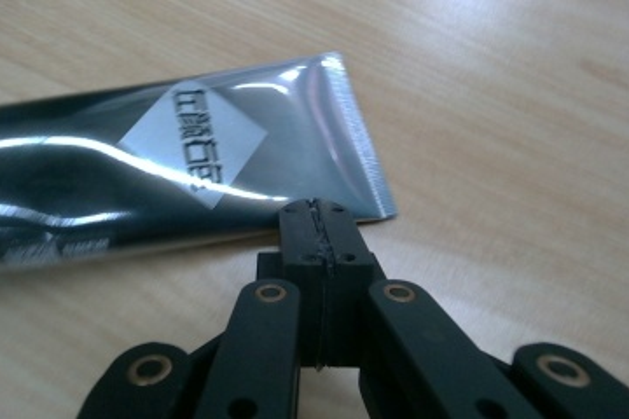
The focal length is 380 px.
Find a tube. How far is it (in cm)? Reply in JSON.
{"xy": [56, 178], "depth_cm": 9.6}
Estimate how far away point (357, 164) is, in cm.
12.1
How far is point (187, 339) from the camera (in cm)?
10.4
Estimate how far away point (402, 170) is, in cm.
12.5
